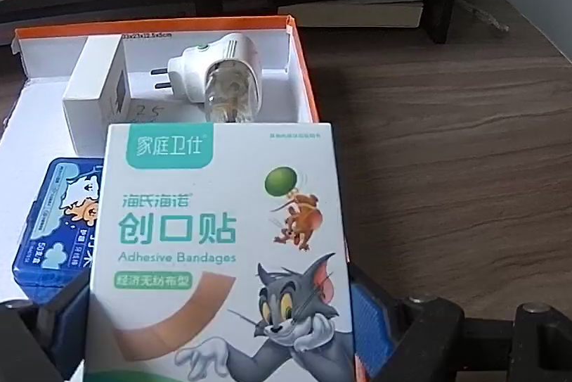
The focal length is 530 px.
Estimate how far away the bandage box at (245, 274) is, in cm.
13.1
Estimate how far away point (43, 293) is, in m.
0.260
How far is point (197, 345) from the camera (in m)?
0.115
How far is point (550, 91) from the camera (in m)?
0.412
